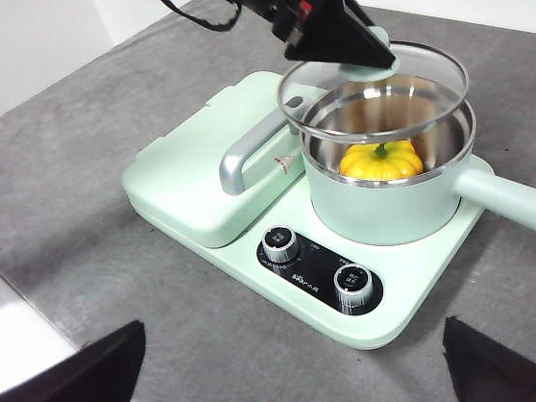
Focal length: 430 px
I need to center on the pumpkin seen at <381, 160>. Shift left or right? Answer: right
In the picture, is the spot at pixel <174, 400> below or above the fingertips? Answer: below
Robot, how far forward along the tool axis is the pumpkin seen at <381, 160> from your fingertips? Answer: 30.6 cm
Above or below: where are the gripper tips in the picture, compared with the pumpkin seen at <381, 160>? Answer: below
